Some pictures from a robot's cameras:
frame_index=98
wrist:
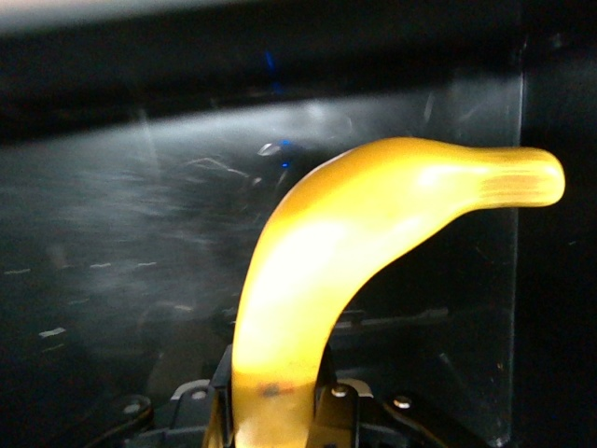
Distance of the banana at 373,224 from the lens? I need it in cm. ~10.2 cm
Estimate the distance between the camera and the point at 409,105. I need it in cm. ~16.6 cm
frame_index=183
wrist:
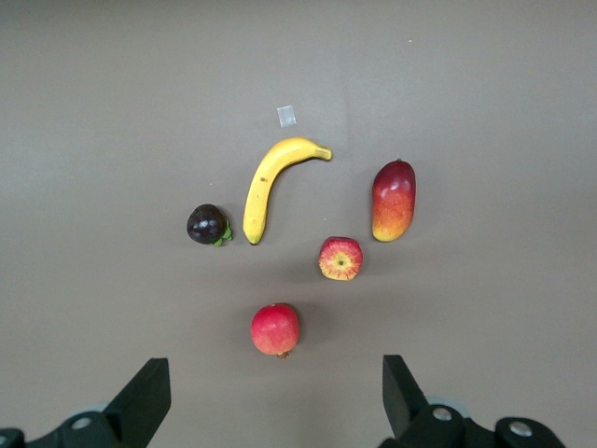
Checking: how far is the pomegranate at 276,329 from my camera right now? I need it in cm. ~54.5 cm
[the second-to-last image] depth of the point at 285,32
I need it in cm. ~15.4 cm
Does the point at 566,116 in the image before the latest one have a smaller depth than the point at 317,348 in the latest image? yes
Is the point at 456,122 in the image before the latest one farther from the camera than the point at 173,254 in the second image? no
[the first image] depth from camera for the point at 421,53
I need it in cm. ~15.9 cm
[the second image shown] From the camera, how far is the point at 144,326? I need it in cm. ~63.0 cm
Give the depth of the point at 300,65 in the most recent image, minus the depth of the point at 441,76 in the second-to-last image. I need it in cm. 38.7 cm
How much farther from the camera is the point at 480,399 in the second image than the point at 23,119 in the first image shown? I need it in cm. 44.1 cm
